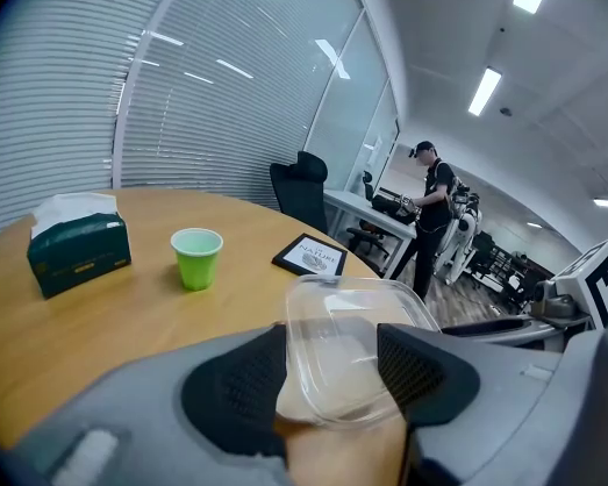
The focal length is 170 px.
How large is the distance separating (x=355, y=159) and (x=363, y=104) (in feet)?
2.153

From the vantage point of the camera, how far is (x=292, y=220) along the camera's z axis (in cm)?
65.5

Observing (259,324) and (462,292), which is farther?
(462,292)

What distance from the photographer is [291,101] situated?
883mm

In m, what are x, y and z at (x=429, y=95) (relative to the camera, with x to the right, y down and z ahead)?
(2.553, -3.185, 2.482)

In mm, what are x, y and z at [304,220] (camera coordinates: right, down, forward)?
(-1, -141, 1088)

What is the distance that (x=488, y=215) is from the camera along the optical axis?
259.5 centimetres

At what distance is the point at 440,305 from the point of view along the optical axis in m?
1.785

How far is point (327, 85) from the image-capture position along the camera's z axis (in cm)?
99.7

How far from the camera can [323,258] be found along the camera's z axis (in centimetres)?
44.5

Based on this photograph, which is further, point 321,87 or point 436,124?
point 436,124

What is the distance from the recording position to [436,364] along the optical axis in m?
0.042

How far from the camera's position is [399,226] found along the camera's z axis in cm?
128.9

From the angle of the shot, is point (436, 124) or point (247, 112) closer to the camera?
point (247, 112)

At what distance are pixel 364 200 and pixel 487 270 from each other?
3466 millimetres

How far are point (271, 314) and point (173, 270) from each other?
0.181 metres

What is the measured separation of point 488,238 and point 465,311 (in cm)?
195.4
